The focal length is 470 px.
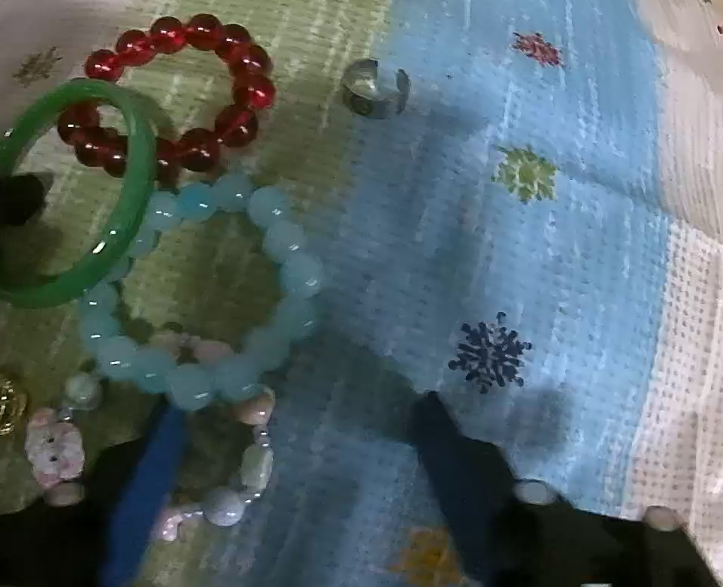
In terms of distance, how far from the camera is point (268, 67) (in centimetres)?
13.9

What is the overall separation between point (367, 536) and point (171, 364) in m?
0.067

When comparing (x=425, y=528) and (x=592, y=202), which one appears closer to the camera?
(x=425, y=528)

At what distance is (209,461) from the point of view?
0.108 m

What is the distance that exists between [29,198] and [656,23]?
292 millimetres

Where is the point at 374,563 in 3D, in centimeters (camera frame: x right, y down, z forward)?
(0.5, 6.9, 10.5)

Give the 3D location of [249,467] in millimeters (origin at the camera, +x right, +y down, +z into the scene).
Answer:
(-27, 43, 107)

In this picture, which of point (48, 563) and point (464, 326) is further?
point (464, 326)

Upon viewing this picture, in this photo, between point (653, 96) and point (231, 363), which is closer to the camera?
point (231, 363)

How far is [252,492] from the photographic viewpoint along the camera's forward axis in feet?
0.349

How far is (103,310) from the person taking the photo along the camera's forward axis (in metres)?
0.114

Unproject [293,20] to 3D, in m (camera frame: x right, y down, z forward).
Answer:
(-0.022, -0.100, 0.148)

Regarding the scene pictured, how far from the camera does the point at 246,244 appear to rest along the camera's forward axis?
0.125 meters

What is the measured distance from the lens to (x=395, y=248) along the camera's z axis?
12.9 centimetres

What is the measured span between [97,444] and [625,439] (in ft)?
0.500

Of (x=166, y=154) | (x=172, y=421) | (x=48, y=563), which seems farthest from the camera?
(x=166, y=154)

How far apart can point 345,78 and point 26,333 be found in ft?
0.421

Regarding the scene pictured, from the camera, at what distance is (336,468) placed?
0.111m

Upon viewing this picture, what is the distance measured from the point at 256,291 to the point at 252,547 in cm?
6.8

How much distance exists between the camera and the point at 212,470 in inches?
4.23

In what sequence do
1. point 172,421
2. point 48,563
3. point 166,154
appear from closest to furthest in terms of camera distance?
point 48,563 → point 172,421 → point 166,154

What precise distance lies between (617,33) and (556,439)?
7.08 inches

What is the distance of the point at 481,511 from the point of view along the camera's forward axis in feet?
0.252
